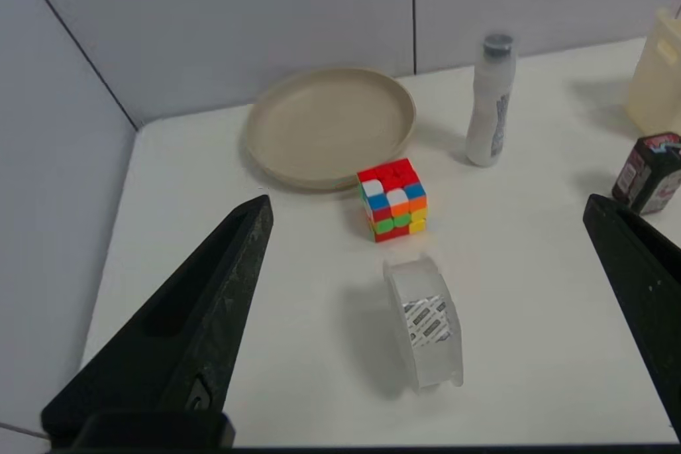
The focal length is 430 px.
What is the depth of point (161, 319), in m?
0.080
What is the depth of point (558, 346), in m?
0.372
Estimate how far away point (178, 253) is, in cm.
45.7
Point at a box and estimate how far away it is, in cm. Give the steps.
Pixel: (664, 156)
Edge pixels: (630, 155), (677, 188)
Size in the image = √((677 - 630)² + (188 - 155)²) = 57 px
True size ≈ 5.5 cm
Distance from the camera = focal length × true size / size in the image = 430 × 5.5 / 57 = 41.5 cm
